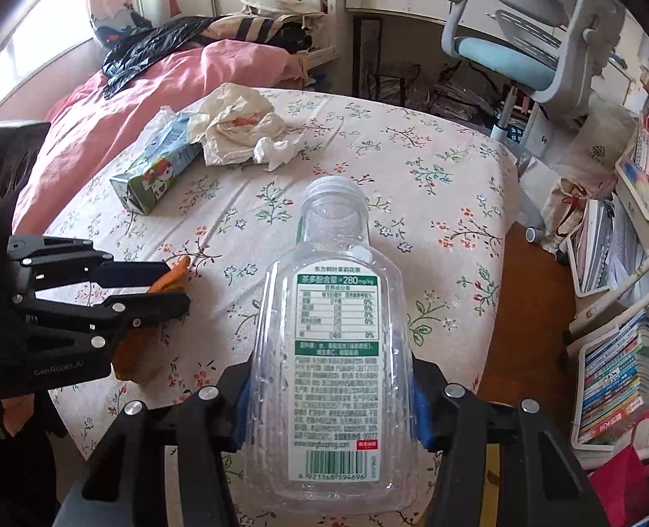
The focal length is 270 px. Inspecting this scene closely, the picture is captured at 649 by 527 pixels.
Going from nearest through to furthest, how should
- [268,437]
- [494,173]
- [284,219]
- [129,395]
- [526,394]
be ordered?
[268,437] → [129,395] → [284,219] → [494,173] → [526,394]

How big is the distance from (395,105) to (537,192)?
835 mm

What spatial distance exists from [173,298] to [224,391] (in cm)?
8.1

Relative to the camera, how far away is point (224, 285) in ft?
0.54

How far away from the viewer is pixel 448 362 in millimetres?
126

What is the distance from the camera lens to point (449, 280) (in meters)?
0.16

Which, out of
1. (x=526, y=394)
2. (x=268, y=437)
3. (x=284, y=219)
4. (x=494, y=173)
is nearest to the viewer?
(x=268, y=437)

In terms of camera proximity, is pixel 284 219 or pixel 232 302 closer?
pixel 232 302

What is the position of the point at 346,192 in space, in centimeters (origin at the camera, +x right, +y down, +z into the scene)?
(1.2, -4.0, 14.6)

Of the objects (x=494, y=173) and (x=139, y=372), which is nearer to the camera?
(x=139, y=372)

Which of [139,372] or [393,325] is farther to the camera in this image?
[139,372]

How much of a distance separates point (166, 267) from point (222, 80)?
1.609 ft

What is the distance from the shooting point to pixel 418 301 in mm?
150

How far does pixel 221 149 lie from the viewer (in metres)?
0.22

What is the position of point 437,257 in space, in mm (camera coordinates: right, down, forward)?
(76, -5, 168)

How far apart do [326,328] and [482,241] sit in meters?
0.15

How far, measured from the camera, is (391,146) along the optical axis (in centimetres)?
25.2

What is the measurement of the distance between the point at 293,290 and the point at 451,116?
1.38 meters

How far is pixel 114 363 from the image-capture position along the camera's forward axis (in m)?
0.11

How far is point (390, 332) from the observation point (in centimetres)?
8.4

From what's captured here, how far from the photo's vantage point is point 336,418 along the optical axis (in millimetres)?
68

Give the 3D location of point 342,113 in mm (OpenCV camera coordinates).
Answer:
(22, -193, 303)

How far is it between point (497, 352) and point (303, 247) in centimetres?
64.2
